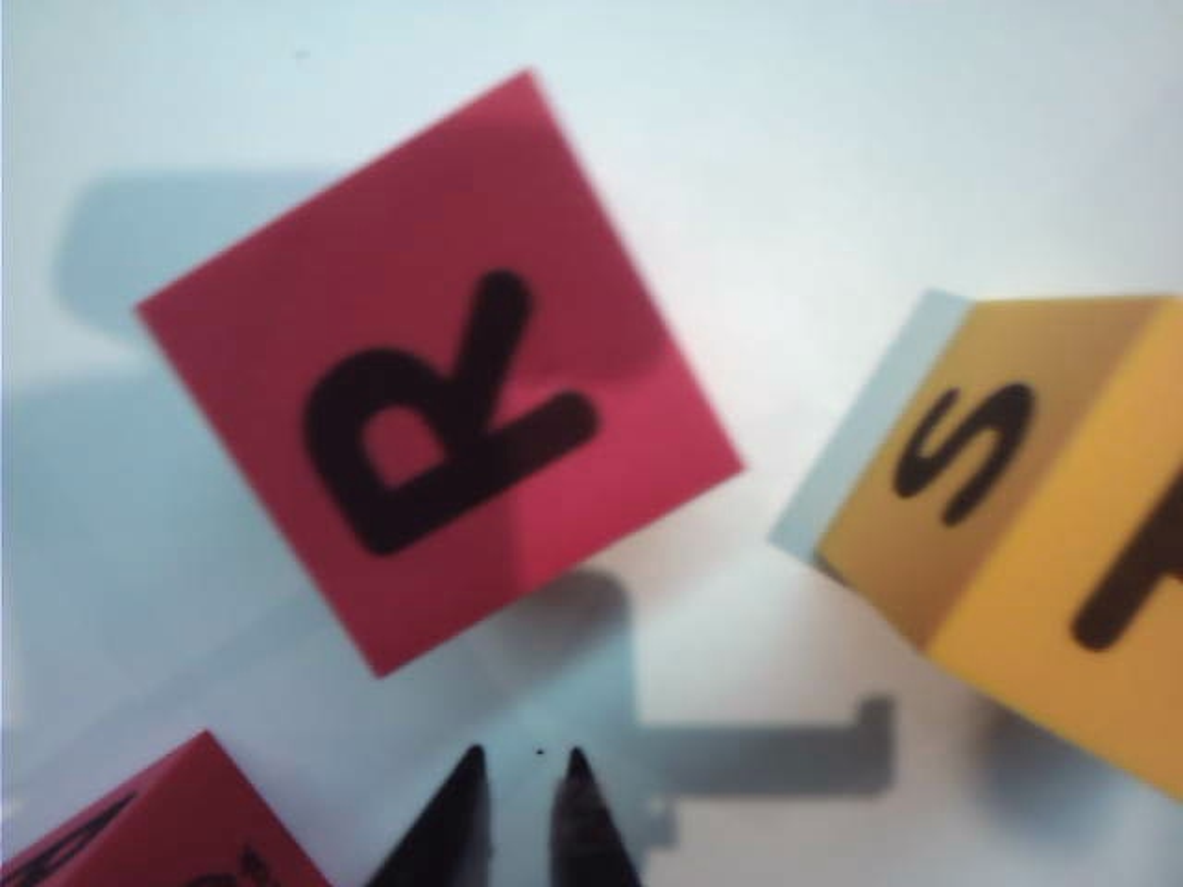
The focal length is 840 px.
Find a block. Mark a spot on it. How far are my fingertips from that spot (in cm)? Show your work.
Where the fingertips would meet: at (525, 781), depth: about 9.5 cm
Block: at (437, 368), depth: about 9.4 cm
Ahead = object depth - fingertip depth = 9.4 - 9.5 = -0.1 cm
Right of the fingertips: about -1.0 cm
Down from the fingertips: about -4.7 cm
Straight-line distance = sqrt(ahead^2 + right^2 + down^2) = sqrt((-0.1)^2 + (-1.0)^2 + (-4.7)^2) = 4.8 cm
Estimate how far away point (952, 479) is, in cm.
11.6
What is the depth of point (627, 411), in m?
0.095
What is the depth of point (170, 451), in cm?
14.6
